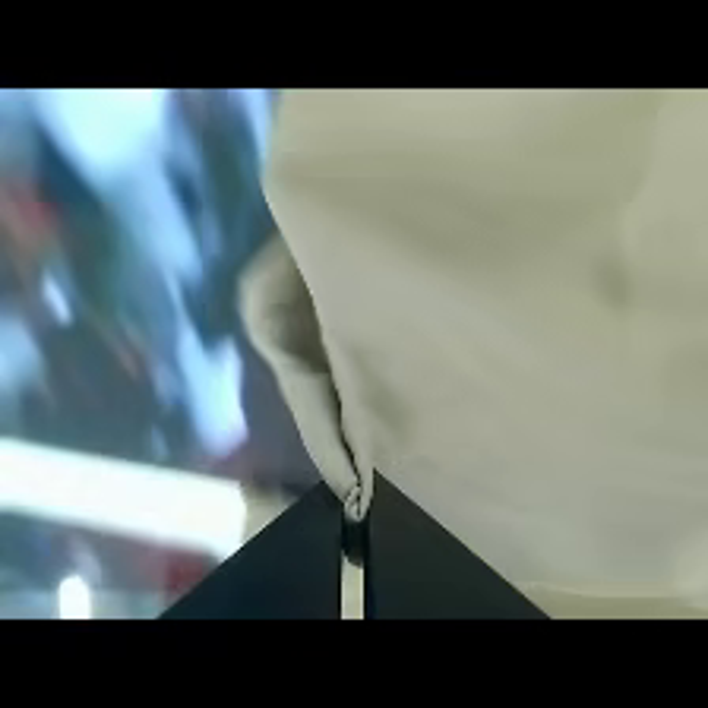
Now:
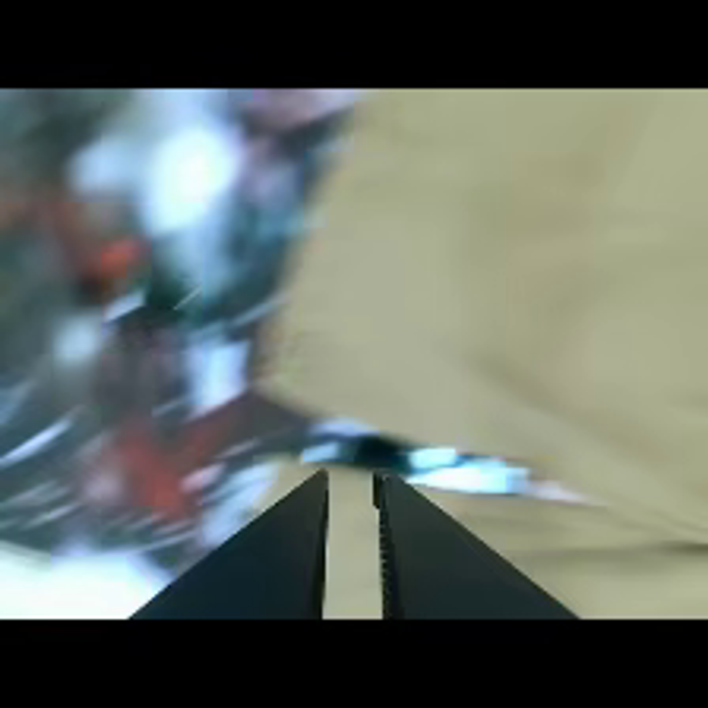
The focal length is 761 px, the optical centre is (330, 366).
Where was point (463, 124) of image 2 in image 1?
out of view
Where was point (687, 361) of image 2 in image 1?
out of view
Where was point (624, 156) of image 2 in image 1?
out of view
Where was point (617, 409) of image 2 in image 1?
out of view
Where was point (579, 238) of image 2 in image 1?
out of view
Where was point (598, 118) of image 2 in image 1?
out of view
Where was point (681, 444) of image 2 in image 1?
out of view
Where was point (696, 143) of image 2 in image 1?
out of view
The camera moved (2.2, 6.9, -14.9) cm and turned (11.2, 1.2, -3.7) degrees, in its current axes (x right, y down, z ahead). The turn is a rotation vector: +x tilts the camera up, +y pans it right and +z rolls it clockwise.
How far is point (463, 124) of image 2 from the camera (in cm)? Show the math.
Same point in image 1: out of view, so can't triangulate
Depth ≈ 38.9 cm
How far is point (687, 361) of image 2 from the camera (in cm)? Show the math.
Same point in image 1: out of view, so can't triangulate
Depth ≈ 37.6 cm
